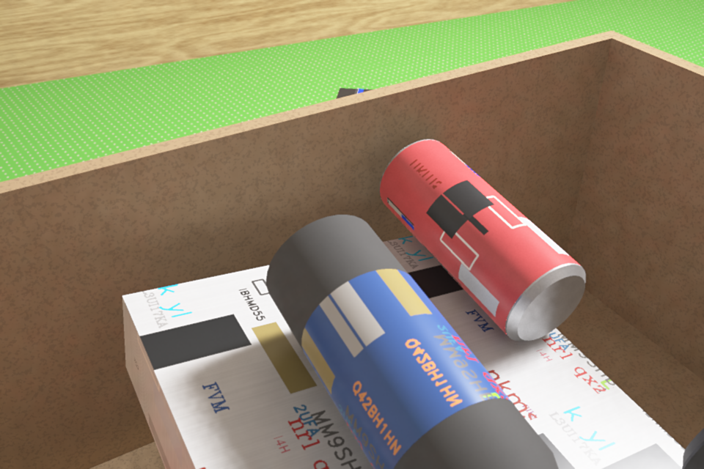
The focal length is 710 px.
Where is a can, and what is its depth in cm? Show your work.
Pixel: (482, 241)
Endpoints: (396, 153), (563, 320)
Span in the image = sqrt((563 - 396)**2 + (320 - 153)**2) = 236 px
Physical span ~ 13.8 cm
Depth = focal length * physical span / span in the image = 710 * 13.8 / 236 = 41.5 cm
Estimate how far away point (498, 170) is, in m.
0.525
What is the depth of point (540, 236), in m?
0.377
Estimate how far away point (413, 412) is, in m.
0.260
